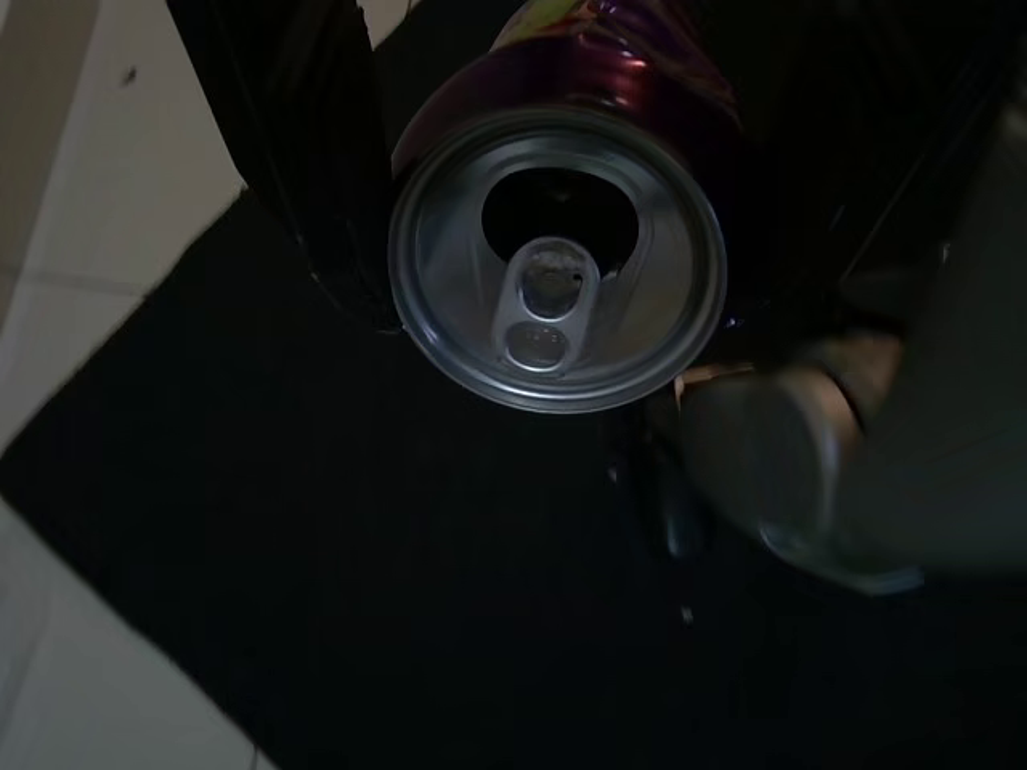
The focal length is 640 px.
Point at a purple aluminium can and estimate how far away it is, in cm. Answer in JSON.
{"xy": [557, 263], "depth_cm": 8.0}
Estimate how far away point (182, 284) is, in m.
0.661
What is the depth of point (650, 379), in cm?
9.5
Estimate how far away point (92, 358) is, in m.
0.654
